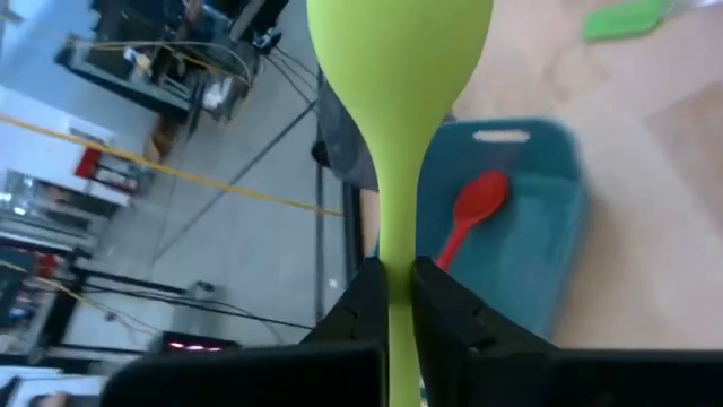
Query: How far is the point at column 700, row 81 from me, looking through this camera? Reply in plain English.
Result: Relative to the camera, the point at column 700, row 81 sits at a depth of 0.251 meters.
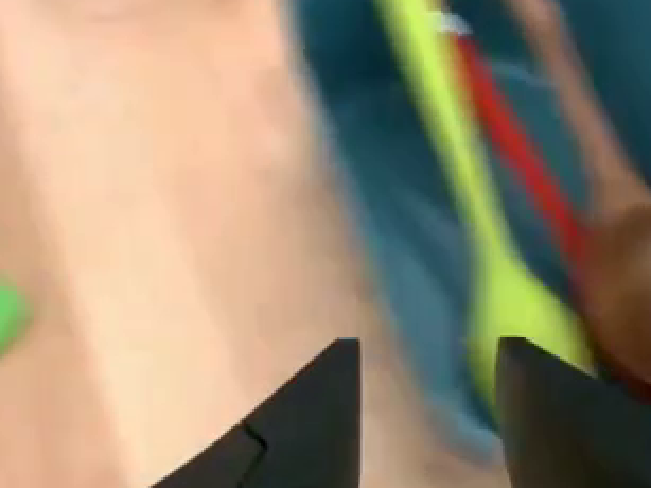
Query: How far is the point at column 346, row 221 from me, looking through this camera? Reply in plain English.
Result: Relative to the camera, the point at column 346, row 221 sits at a depth of 0.294 meters.
